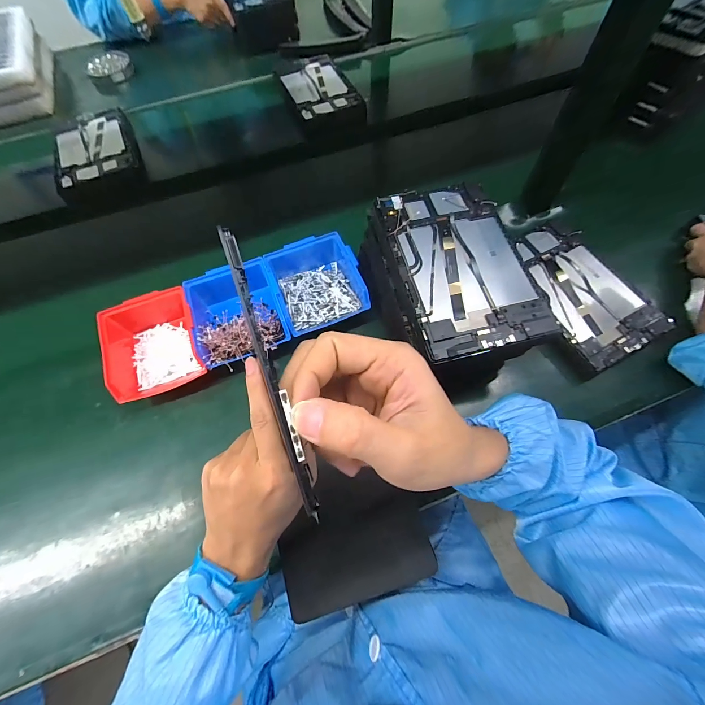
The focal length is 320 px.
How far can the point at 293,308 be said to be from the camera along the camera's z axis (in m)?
0.504

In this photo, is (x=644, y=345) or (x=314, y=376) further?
(x=644, y=345)

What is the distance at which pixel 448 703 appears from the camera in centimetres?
23.5

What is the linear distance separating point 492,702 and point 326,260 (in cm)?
53.4

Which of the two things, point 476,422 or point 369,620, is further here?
point 369,620

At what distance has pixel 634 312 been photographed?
45.1 cm

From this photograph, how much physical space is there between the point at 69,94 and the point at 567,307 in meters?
1.383

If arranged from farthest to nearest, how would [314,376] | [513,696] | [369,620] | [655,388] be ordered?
[655,388] > [369,620] > [513,696] > [314,376]

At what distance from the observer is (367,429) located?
0.141 metres

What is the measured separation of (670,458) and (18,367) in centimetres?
109.1

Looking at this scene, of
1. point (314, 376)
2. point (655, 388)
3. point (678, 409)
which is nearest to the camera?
point (314, 376)

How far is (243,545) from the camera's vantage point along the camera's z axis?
25.1cm

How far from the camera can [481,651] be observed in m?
0.261

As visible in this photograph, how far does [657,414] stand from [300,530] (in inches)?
25.14

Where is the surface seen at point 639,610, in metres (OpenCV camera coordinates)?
(0.196, 0.176, 0.219)

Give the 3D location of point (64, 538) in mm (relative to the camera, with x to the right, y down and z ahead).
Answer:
(-350, 226, 396)

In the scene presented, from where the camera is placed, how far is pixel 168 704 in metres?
0.229

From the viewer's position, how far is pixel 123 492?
415mm

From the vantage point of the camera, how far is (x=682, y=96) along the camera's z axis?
1.967 feet

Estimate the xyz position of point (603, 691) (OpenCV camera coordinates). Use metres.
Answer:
(0.154, 0.207, 0.196)

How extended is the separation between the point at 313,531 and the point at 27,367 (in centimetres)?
48.8

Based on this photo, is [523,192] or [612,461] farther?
[523,192]

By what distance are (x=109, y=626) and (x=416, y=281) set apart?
0.520 meters
